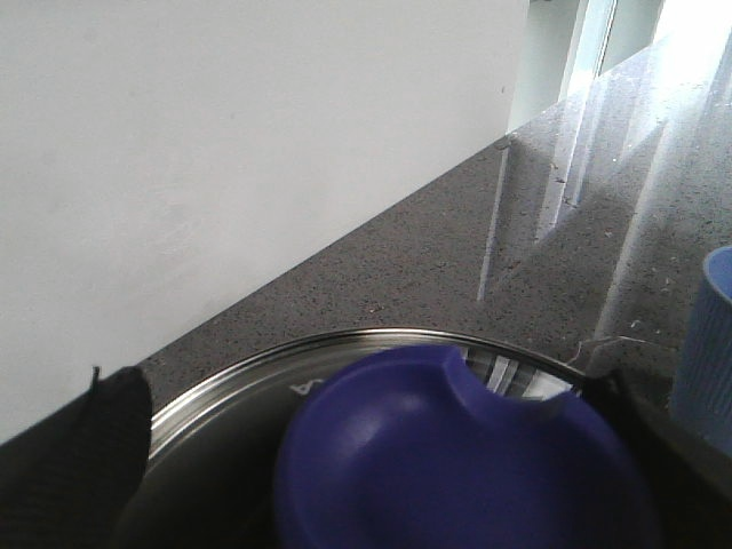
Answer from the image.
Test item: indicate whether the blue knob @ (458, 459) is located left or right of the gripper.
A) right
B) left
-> A
